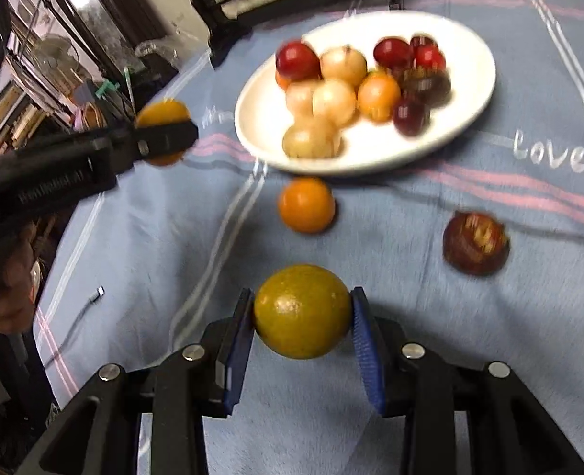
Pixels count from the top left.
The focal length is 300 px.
In this image, the depth of the surface at (135, 357) is roughly 8.9 in.
The z-distance from the camera to the surface at (185, 44) is 40.9 in.
From the lens, the surface at (357, 89) is about 9.0 in away.
In this image, the depth of the surface at (528, 282) is roughly 5.0 in.
Along the camera's viewing axis, the surface at (231, 186) is 10.8 in out.
distance from the surface at (476, 325) to the surface at (357, 89) is roughly 8.1 in
